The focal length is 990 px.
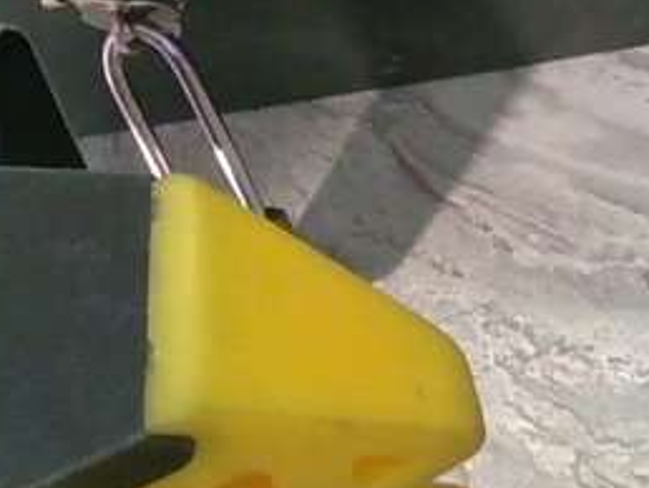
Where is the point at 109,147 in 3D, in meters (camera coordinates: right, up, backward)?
(-0.063, 0.028, -0.283)

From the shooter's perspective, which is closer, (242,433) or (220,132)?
(242,433)

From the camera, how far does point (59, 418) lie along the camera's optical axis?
7.7 cm

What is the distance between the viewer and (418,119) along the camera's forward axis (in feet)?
0.72

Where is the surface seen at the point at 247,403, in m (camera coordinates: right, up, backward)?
(-0.006, -0.013, -0.079)

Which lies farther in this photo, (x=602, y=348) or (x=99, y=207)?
(x=602, y=348)

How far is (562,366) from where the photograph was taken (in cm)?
18.4

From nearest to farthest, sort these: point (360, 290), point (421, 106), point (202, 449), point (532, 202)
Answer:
point (202, 449) < point (360, 290) < point (532, 202) < point (421, 106)

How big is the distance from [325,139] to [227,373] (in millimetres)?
158

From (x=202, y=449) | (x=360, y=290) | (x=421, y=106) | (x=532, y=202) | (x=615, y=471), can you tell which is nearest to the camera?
(x=202, y=449)

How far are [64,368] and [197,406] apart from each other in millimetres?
13

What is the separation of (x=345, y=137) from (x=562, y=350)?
0.07m

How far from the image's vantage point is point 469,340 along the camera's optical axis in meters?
0.20

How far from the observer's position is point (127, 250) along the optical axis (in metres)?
0.09

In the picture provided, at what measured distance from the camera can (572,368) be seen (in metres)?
0.18

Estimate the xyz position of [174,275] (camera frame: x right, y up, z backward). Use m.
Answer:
(-0.013, -0.003, -0.087)

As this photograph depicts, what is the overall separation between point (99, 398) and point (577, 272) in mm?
128

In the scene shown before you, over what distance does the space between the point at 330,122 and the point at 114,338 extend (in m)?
0.16

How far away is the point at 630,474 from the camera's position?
0.17 m

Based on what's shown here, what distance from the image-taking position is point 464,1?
0.18 meters

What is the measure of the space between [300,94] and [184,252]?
0.15m

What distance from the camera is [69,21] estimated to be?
0.20 m

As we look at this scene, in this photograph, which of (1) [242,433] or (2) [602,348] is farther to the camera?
(2) [602,348]
